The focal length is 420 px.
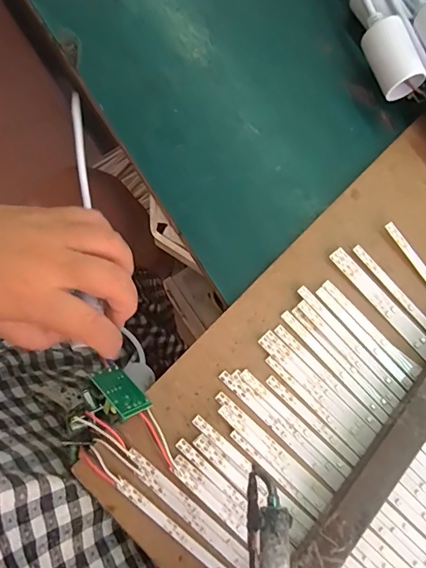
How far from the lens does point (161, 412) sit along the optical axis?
9.86 inches

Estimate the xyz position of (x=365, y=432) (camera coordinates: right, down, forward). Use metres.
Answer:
(0.090, 0.089, 0.241)

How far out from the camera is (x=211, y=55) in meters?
0.313

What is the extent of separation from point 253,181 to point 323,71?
10.1 cm

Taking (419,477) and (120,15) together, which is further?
(120,15)

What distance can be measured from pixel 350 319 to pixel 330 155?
0.115 m

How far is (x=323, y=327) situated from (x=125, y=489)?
0.488ft

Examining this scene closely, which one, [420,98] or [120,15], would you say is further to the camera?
[120,15]

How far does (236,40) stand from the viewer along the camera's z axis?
316 millimetres

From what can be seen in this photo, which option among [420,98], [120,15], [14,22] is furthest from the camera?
[14,22]

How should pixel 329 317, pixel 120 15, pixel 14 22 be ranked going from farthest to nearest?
pixel 14 22
pixel 120 15
pixel 329 317

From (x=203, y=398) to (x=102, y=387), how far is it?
0.060m

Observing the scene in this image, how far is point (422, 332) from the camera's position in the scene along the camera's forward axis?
0.255 meters

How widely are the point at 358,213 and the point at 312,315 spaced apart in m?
0.077

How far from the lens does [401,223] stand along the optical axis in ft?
0.896

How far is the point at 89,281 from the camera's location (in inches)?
9.80

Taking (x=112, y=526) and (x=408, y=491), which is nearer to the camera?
(x=408, y=491)

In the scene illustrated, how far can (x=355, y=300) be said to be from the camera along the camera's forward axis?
0.855 feet

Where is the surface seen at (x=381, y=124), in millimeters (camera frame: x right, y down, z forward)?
(118, -110, 295)

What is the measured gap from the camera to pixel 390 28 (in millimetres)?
269

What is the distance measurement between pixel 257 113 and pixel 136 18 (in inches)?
4.63

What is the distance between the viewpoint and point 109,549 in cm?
25.1

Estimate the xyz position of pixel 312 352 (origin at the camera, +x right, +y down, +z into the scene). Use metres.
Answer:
(0.061, 0.043, 0.254)
